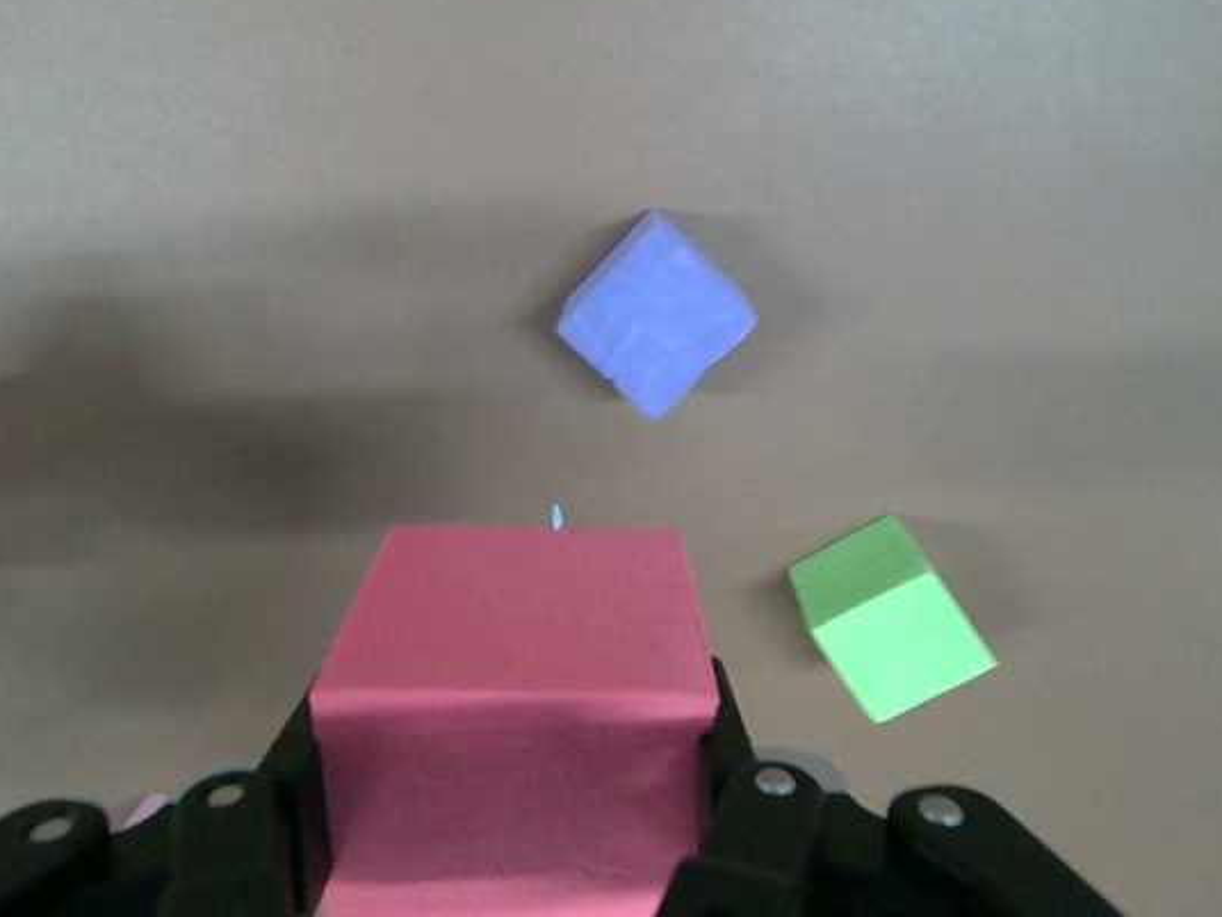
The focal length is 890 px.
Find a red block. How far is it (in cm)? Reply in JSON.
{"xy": [514, 694], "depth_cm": 12.1}
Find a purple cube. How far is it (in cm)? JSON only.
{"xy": [655, 313], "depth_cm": 35.5}
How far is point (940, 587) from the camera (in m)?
0.380
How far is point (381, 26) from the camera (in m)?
0.385
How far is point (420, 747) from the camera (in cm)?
12.1
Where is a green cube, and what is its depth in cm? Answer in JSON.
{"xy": [883, 619], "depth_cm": 38.6}
